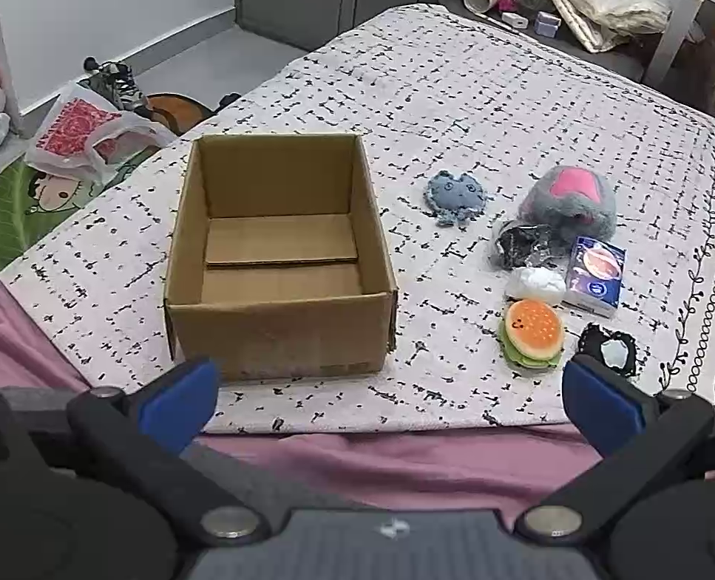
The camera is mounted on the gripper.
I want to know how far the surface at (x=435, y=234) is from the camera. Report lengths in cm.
The depth is 54.7 cm.
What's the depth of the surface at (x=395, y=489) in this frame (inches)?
Roughly 14.4 in.
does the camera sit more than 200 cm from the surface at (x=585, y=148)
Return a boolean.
False
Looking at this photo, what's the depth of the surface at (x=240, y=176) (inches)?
19.9 in, roughly.
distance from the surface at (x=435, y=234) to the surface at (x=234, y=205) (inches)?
7.9 in or so.
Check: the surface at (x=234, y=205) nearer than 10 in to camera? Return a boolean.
False
